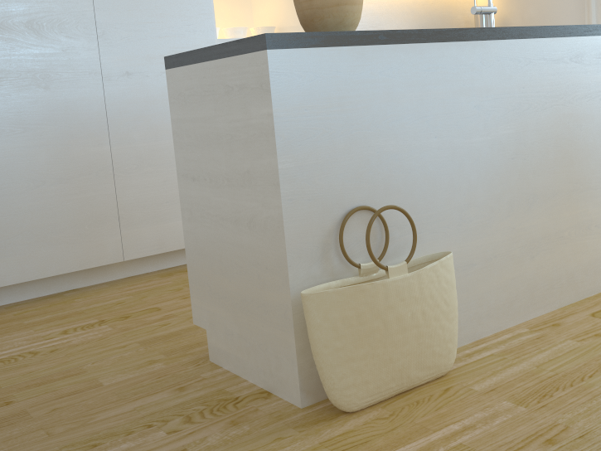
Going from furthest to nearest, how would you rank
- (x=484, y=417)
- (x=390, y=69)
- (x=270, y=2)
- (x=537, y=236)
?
(x=270, y=2) → (x=537, y=236) → (x=390, y=69) → (x=484, y=417)

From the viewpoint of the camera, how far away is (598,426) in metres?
1.66

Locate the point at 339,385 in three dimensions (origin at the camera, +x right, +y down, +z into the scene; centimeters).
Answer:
(10, 39, 181)

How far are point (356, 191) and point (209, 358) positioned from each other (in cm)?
78

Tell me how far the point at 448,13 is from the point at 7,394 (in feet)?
13.8

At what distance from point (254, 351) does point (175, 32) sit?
200 cm

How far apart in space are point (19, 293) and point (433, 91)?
7.13ft

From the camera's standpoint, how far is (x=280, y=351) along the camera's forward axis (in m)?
1.95

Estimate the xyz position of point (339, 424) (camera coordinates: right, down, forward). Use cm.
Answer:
(9, 48, 180)

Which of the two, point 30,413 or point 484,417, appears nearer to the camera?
point 484,417

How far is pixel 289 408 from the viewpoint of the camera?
1925 mm

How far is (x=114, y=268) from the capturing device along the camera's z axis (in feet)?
11.7

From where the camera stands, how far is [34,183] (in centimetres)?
324

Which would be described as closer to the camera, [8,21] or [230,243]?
[230,243]

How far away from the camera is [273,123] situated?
5.88 ft

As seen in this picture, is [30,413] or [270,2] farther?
[270,2]

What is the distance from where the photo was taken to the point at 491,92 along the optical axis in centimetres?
222

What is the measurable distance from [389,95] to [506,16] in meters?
3.74

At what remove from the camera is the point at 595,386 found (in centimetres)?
186

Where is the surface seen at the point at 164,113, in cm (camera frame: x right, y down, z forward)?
(-66, -54, 354)

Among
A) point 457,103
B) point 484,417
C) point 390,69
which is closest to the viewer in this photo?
point 484,417

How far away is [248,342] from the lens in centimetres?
210

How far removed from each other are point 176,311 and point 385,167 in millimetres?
1274
